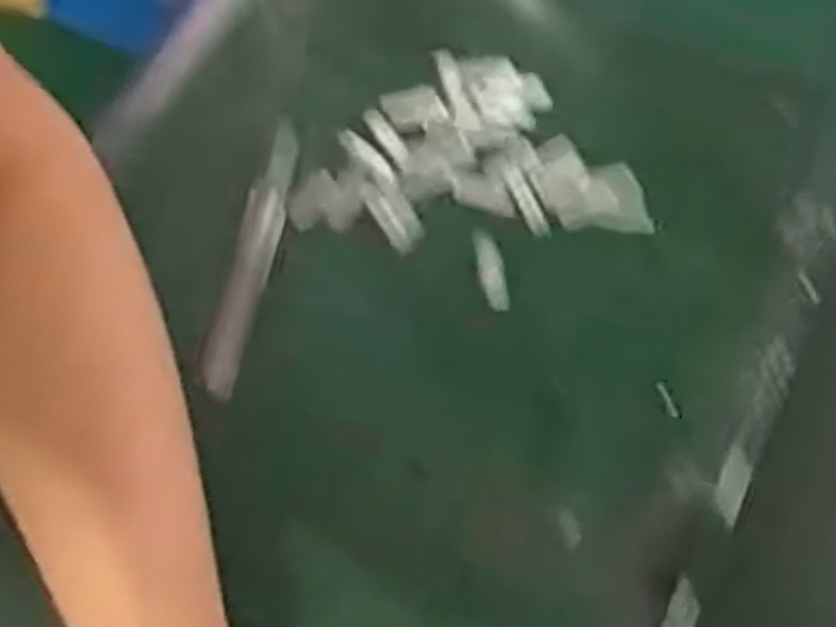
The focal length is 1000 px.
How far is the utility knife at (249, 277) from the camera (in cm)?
41.7
